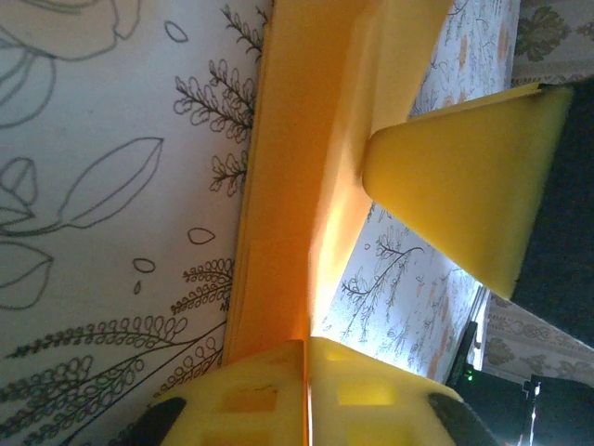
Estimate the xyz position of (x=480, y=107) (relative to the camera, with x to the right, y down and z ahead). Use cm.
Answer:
(3.1, -2.0, 6.2)

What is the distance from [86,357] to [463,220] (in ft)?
0.222

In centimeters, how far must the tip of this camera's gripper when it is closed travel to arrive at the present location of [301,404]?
3.2

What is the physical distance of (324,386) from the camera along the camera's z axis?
0.218 ft

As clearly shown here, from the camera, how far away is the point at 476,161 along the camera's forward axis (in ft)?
0.205

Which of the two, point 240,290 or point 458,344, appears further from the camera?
point 458,344

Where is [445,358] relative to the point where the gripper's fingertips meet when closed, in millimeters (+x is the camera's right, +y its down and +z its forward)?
(139, 96, 256)

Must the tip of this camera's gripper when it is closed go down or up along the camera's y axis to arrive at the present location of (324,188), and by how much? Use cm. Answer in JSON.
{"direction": "up", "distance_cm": 4.3}

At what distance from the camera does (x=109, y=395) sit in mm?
61

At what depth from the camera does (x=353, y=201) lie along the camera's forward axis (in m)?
0.097

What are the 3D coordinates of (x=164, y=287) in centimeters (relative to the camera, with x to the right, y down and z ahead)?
(-2.5, 1.2, 6.7)

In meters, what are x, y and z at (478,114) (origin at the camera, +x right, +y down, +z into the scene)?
(0.031, -0.019, 0.062)

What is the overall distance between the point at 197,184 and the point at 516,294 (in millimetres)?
62

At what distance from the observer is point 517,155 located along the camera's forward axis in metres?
0.058

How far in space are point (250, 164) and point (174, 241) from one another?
2.5 centimetres

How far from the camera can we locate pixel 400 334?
0.205 meters

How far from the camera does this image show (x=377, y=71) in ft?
0.291

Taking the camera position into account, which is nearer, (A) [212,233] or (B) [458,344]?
(A) [212,233]

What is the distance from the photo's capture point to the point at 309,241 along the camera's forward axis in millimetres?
86

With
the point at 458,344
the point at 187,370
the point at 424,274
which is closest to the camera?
the point at 187,370

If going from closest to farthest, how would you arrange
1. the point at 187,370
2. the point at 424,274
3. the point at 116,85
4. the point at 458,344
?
the point at 116,85, the point at 187,370, the point at 424,274, the point at 458,344

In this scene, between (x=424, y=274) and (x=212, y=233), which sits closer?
(x=212, y=233)

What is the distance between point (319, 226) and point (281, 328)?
0.090 feet

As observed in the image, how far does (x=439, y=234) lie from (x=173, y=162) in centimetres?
5.2

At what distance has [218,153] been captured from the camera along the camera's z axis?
7.3cm

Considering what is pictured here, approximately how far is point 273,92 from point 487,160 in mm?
46

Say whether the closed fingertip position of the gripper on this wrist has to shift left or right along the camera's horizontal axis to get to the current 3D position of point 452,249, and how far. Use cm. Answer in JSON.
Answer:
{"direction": "right", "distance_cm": 2.7}
